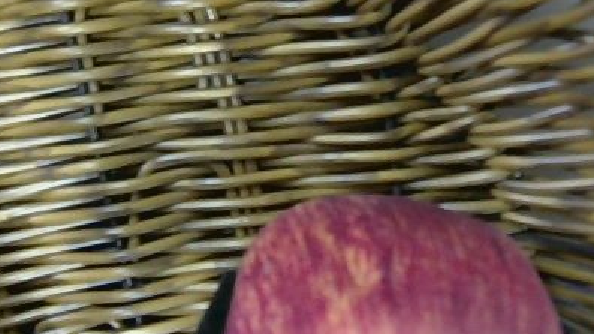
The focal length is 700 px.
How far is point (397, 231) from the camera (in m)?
0.11
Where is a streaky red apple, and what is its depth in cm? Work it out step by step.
Pixel: (388, 318)
Edge pixels: (228, 319), (558, 319)
Size in the image = 558 - 228 = 330 px
Actual size ~ 5.2 cm
Depth = focal length * actual size / size in the image = 700 * 5.2 / 330 = 11.0 cm
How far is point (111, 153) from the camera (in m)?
0.15
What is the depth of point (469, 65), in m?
0.14
